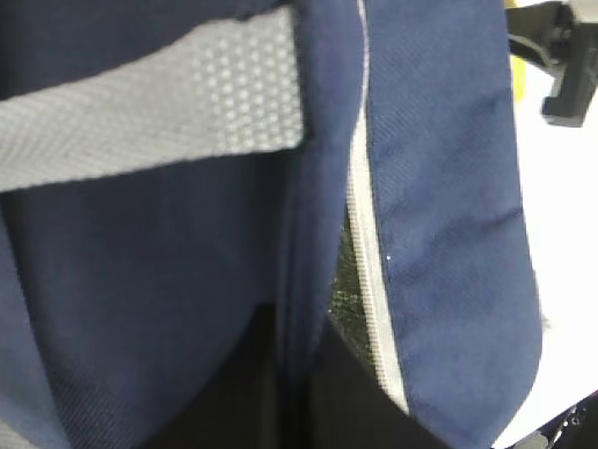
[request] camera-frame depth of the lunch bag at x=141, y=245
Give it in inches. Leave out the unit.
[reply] 5.0
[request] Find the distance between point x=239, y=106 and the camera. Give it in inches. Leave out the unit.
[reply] 3.9
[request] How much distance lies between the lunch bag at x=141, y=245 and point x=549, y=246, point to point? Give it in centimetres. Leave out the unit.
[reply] 44.0
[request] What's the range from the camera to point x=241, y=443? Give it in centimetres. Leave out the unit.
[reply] 6.8
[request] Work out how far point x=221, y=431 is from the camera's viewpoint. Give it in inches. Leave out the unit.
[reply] 2.8
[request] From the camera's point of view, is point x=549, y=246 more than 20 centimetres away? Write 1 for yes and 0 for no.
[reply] 1
